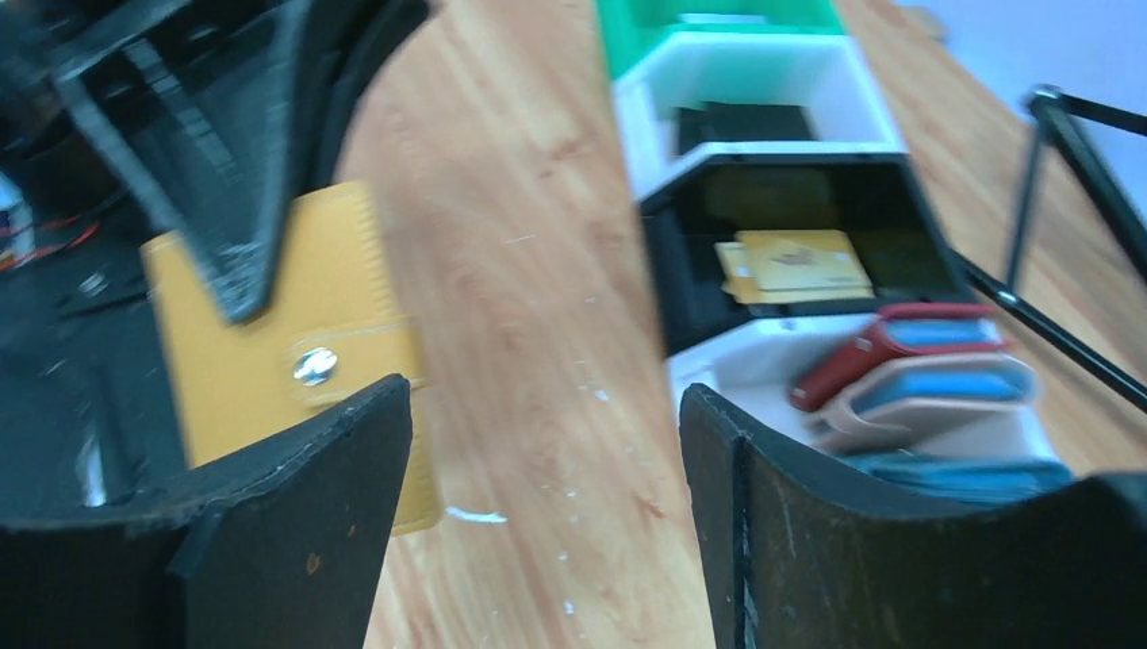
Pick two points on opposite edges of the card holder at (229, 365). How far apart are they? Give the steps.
True size ≈ 7.8 cm
Edge pixels: (176, 402), (422, 348)
Size in pixels = sqrt((422 - 176)^2 + (402 - 348)^2) = 252 px
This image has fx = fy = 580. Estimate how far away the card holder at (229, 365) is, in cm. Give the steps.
Distance from the camera = focal length * true size / size in pixels = 580 * 7.8 / 252 = 18.0 cm
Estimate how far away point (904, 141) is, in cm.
51.3
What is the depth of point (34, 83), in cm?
30.8
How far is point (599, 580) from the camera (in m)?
0.323
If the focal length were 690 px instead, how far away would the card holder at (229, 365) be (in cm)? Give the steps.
Distance from the camera = focal length * true size / size in pixels = 690 * 7.8 / 252 = 21.4 cm
